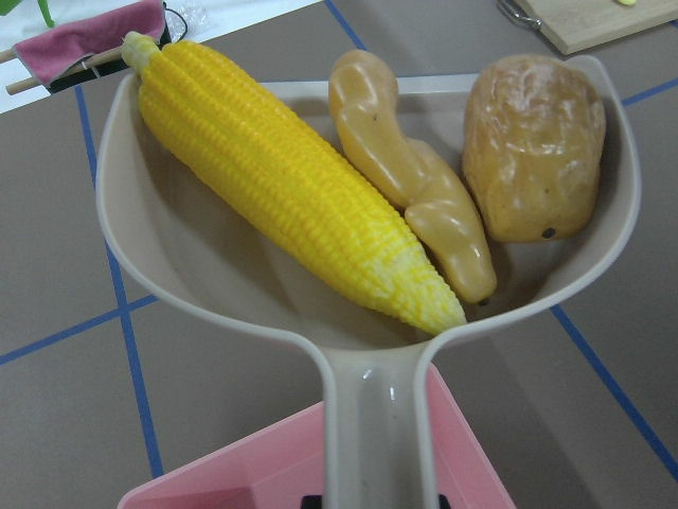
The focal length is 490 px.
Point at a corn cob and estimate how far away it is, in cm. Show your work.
Pixel: (225, 126)
Edge pixels: (254, 225), (326, 143)
Size in pixels = √((326 - 254)² + (225 - 143)²) = 109 px
Physical size ≈ 4.2 cm
Depth = focal length · physical size / size in pixels = 490 · 4.2 / 109 = 18.9 cm
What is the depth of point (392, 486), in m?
0.128
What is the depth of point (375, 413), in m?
0.134
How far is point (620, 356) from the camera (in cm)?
45.2
